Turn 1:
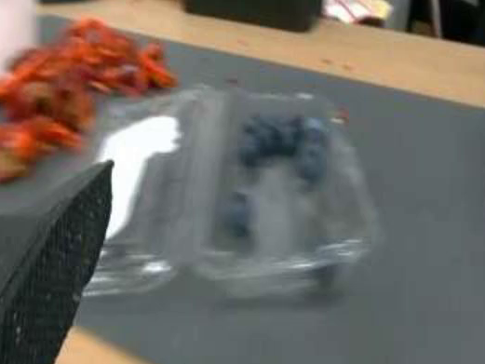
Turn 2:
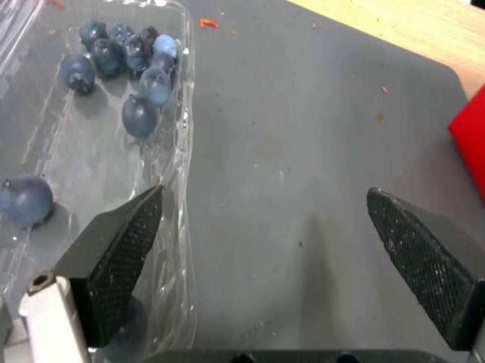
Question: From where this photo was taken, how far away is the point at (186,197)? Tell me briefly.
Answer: Estimated at 14.6 cm.

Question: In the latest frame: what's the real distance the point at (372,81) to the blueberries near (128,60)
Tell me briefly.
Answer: 22.4 cm

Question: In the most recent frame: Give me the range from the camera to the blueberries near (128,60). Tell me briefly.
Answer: Around 17.5 cm.

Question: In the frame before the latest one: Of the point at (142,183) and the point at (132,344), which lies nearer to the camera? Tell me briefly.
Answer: Going with the point at (132,344).

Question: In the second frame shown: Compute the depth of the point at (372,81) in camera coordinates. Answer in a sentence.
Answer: Its depth is about 24.6 cm.

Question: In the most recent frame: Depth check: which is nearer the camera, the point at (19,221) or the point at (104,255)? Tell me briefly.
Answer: The point at (104,255), I think.

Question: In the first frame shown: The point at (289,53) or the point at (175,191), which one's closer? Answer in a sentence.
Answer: That's the point at (175,191).

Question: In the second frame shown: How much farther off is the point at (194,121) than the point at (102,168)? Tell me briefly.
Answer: Around 3.2 cm, I think.

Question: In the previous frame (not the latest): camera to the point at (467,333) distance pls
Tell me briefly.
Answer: About 24.3 cm from the camera.

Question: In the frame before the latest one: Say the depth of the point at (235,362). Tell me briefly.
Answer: Depth: 22.8 cm.

